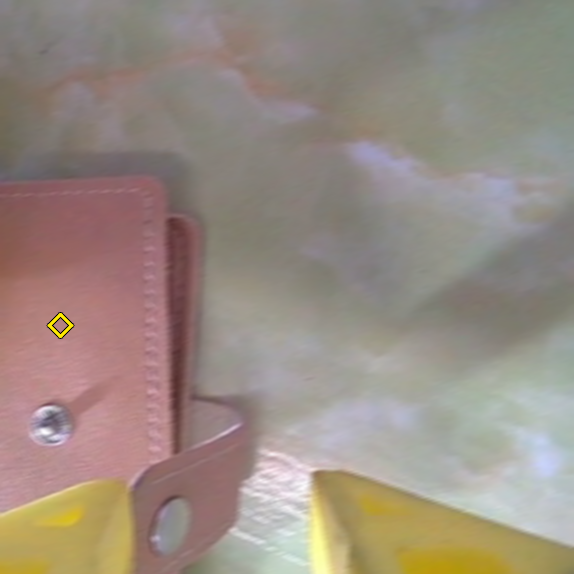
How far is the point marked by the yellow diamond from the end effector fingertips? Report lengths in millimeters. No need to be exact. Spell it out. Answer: Sixty-nine millimetres.
